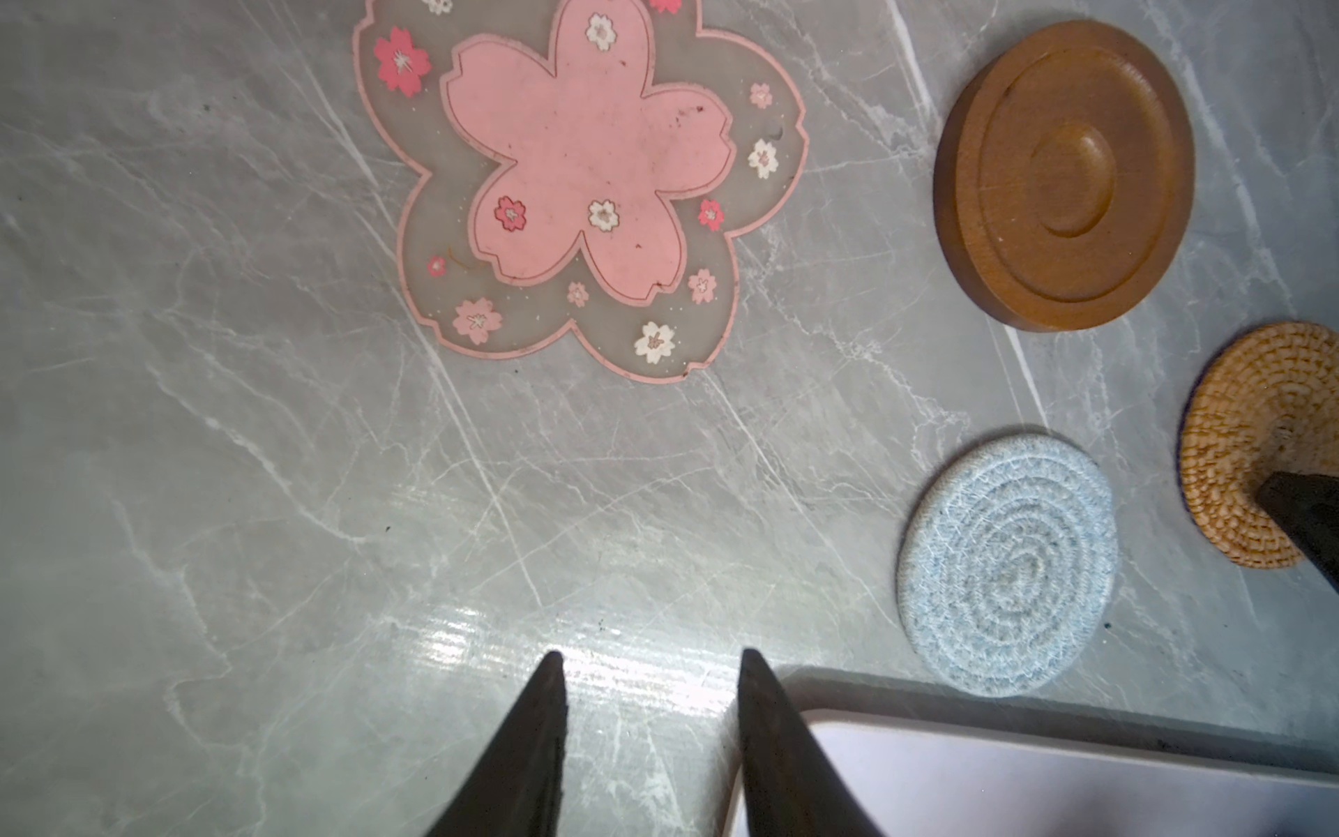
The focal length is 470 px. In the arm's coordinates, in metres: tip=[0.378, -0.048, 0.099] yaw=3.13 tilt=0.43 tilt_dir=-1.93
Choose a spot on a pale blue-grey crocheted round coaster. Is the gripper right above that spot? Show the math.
Pale blue-grey crocheted round coaster: at (1006, 565)
Where the gripper would land: (613, 537)
Gap right in the image ≈ 0.168 m
Gap up in the image ≈ -0.017 m
Image right, in the arm's axes = (cos(yaw), sin(yaw)) = (cos(3.13), sin(3.13)) = (-1.000, 0.012)
Image up, in the arm's axes = (-sin(yaw), cos(yaw)) = (-0.012, -1.000)
Move = gap right × image right + gap up × image up = 0.168 × (-1.000, 0.012) + (-0.017) × (-0.012, -1.000) = (-0.168, 0.019) m
New position = tip + move = (0.378, -0.048) + (-0.168, 0.019) = (0.210, -0.029) m
Distance to move = √((-0.168)² + 0.019²) = 0.169 m
Lined up (within 0.02 m)? 0.169 ≥ 0.02, so no
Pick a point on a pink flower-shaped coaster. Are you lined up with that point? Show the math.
Pink flower-shaped coaster: at (597, 129)
Where the gripper would land: (613, 537)
Gap right in the image ≈ -0.005 m
Gap up in the image ≈ 0.138 m
Image right, in the arm's axes = (cos(yaw), sin(yaw)) = (cos(3.13), sin(3.13)) = (-1.000, 0.012)
Image up, in the arm's axes = (-sin(yaw), cos(yaw)) = (-0.012, -1.000)
Move = gap right × image right + gap up × image up = -0.005 × (-1.000, 0.012) + 0.138 × (-0.012, -1.000) = (0.003, -0.138) m
New position = tip + move = (0.378, -0.048) + (0.003, -0.138) = (0.381, -0.186) m
Distance to move = √(0.003² + (-0.138)²) = 0.138 m
Lined up (within 0.02 m)? 0.138 ≥ 0.02, so no
